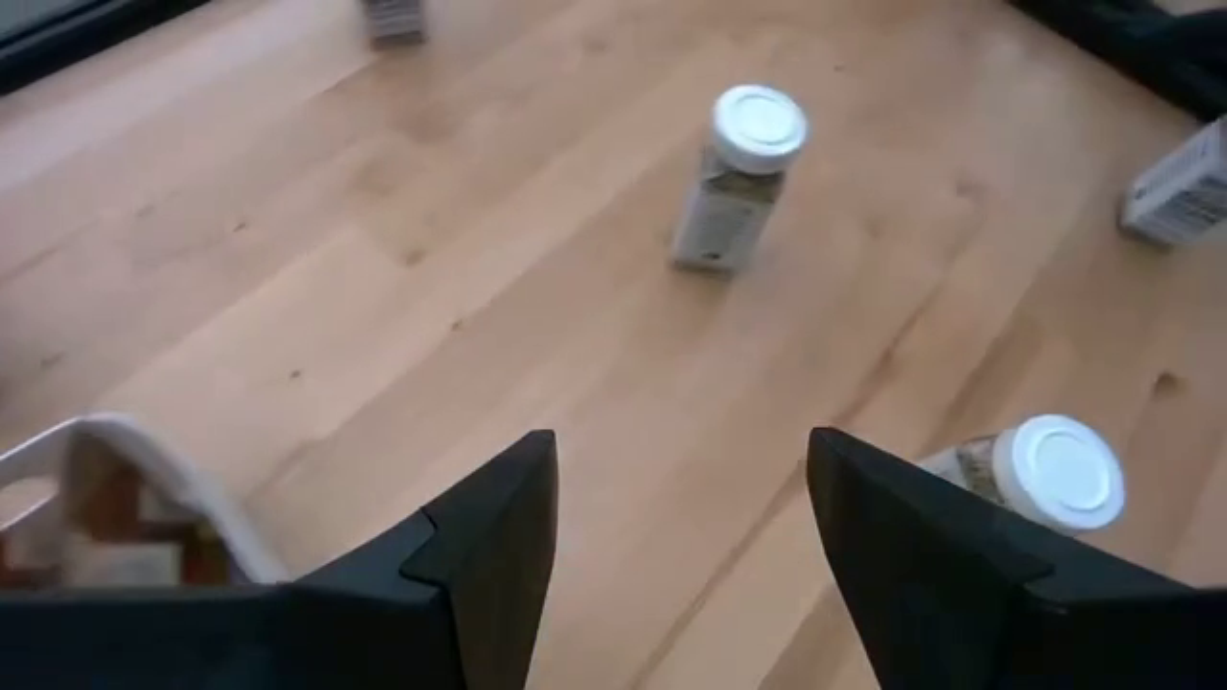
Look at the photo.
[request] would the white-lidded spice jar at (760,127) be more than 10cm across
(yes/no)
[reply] no
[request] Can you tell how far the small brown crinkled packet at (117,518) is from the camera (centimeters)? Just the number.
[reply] 22.1
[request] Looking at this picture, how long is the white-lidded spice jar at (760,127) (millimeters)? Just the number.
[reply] 103
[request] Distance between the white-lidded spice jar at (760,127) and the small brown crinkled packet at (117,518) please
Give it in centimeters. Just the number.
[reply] 30.5
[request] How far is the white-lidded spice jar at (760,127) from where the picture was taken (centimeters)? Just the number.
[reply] 29.1
